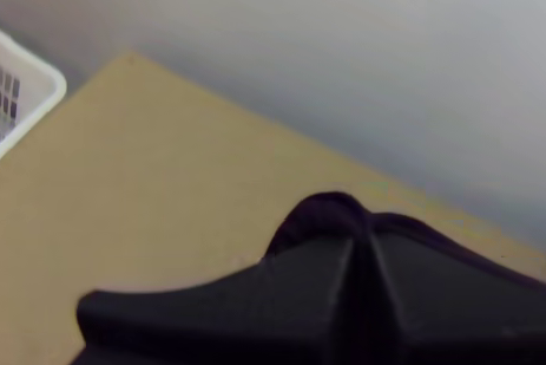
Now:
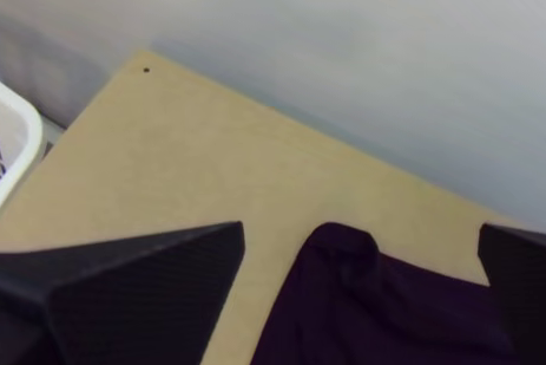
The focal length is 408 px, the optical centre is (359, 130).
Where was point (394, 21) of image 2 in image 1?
[292, 36]
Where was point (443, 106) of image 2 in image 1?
[325, 94]
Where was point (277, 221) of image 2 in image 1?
[219, 147]
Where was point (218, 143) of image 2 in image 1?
[182, 105]
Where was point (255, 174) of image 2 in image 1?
[205, 122]
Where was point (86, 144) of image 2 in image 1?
[99, 95]
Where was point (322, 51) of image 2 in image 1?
[248, 57]
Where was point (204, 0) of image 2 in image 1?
[175, 22]
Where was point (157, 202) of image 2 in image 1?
[145, 128]
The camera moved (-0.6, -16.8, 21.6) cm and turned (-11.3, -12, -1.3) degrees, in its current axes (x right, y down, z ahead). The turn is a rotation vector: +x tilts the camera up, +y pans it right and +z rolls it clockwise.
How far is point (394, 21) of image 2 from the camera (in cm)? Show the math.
In image 1: (292, 36)
Lens distortion: small
Corrected for the turn = (292, 36) rotated by (11.3, 12, 1.3) degrees = (380, -53)
Disparity in y = -53 - 21 = -74 px
Pixels from centre = -53 - 130 = -183 px
Depth = (focal length * move down - pixels from centre * move ahead) / disparity = (408 * (-16.8) - (-183) * 21.6) / (-74) = (-6854.4 - (-3952.8)) / (-74) = -2901.6 / (-74) = 39.2 cm
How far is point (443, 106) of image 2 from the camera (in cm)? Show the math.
In image 1: (325, 94)
Lens distortion: small
Corrected for the turn = (325, 94) rotated by (11.3, 12, 1.3) degrees = (413, 10)
Disparity in y = 10 - 106 = -96 px
Pixels from centre = 10 - 130 = -120 px
Depth = (focal length * move down - pixels from centre * move ahead) / disparity = (408 * (-16.8) - (-120) * 21.6) / (-96) = (-6854.4 - (-2592)) / (-96) = -4262.4 / (-96) = 44.4 cm
